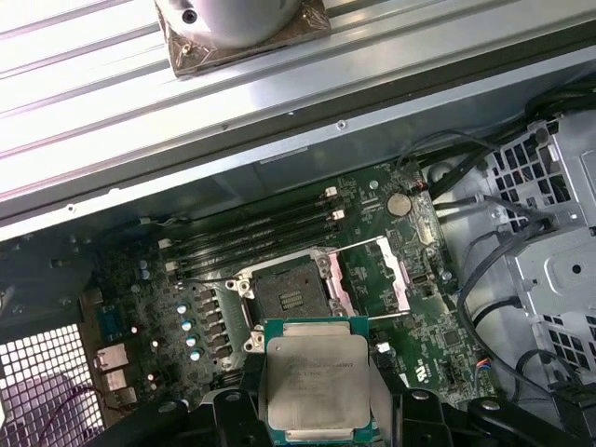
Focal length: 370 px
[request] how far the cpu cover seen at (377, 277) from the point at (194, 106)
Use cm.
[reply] Somewhere around 23.7cm.
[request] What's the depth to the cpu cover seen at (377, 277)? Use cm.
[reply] The cpu cover seen at (377, 277) sits about 32.0cm away.
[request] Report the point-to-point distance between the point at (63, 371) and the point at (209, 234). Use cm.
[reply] The distance is about 14.6cm.
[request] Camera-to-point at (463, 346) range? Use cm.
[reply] About 31.5cm.
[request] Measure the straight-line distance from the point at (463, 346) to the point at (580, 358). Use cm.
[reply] About 8.6cm apart.
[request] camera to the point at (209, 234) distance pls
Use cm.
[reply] 32.5cm from the camera.
